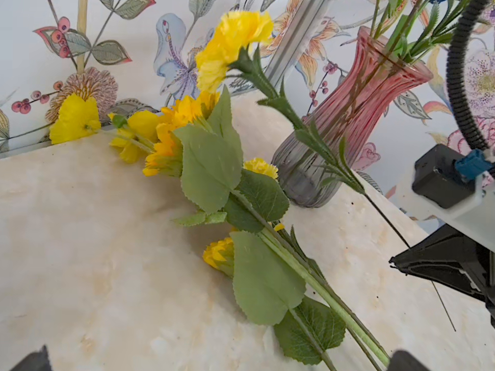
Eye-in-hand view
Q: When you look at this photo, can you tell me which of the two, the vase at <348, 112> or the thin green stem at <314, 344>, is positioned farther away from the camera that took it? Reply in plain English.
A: The vase is farther.
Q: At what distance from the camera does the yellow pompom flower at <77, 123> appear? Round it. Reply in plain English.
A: It's roughly 0.38 m from the lens.
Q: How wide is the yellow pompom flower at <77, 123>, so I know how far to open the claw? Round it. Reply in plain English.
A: About 0.05 m.
